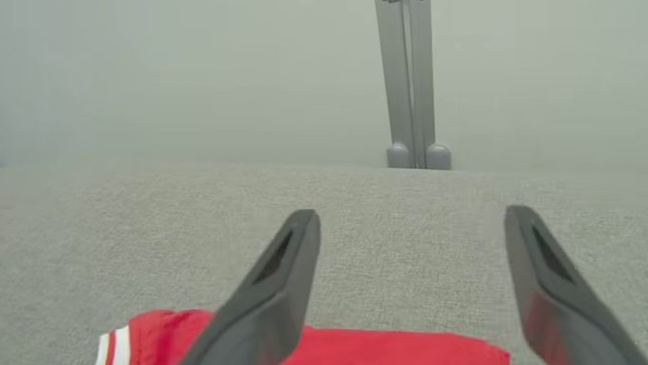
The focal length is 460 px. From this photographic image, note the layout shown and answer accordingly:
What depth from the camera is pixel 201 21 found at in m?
0.771

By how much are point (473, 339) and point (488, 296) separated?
56 mm

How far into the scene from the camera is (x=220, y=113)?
2.838 feet

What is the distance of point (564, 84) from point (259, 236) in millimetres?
489

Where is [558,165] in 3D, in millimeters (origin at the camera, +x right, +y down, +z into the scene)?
(371, -27, 692)

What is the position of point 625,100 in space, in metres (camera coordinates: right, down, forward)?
(0.426, -0.117, 0.602)

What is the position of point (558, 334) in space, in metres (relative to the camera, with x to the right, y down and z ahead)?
(0.038, 0.025, 0.071)

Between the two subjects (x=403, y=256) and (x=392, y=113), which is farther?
(x=392, y=113)

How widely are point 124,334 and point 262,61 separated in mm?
572

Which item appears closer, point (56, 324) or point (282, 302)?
point (282, 302)

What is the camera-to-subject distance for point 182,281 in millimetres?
374

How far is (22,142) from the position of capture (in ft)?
3.601

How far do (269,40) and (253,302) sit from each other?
71.3 cm

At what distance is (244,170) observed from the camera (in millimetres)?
521

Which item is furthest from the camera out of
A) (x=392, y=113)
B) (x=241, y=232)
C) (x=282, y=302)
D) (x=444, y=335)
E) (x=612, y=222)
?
(x=392, y=113)

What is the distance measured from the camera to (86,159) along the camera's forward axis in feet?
2.069

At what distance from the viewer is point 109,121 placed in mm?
972

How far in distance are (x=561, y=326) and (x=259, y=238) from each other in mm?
345

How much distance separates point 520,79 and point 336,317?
492mm

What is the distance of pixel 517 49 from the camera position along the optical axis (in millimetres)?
620

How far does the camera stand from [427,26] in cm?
65.1

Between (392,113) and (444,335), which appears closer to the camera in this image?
(444,335)

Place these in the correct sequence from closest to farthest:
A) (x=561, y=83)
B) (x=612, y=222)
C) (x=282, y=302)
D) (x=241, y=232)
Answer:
(x=282, y=302) → (x=612, y=222) → (x=241, y=232) → (x=561, y=83)
